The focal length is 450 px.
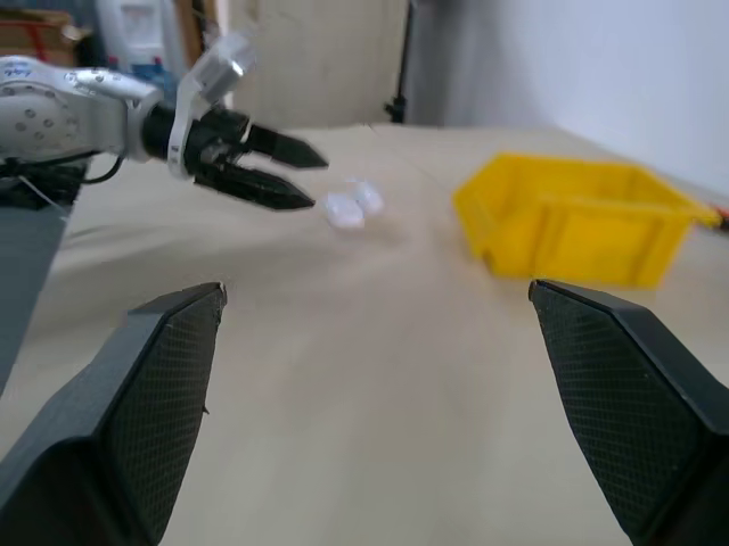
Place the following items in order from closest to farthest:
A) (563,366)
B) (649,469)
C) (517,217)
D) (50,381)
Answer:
(649,469)
(563,366)
(50,381)
(517,217)

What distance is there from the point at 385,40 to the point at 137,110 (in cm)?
74.6

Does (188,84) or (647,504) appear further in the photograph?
(188,84)

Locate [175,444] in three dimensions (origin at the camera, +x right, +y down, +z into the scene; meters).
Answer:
(-0.030, 0.028, 0.073)

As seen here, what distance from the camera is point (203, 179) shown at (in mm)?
343

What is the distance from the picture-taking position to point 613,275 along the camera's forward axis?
0.384m

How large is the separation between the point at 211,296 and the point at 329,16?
0.959 metres

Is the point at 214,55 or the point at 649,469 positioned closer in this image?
the point at 649,469

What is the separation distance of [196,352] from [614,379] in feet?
0.236

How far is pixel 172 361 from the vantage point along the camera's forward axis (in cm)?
7.3

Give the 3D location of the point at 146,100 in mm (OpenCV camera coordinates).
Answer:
(-159, -130, 334)

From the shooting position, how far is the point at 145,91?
33.5 centimetres

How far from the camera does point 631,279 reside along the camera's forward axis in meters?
0.386

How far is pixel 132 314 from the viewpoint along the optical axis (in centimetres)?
7.5

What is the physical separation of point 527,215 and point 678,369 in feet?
0.995

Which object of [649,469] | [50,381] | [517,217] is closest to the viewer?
[649,469]

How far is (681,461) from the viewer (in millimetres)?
59

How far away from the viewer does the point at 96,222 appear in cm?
41.8

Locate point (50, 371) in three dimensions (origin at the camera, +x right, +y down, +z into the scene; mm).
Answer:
(-178, 56, 258)

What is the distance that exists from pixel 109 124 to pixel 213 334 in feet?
1.018

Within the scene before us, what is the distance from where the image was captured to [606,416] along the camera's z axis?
74mm

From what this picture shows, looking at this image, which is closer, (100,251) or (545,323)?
(545,323)

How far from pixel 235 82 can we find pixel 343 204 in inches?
5.74
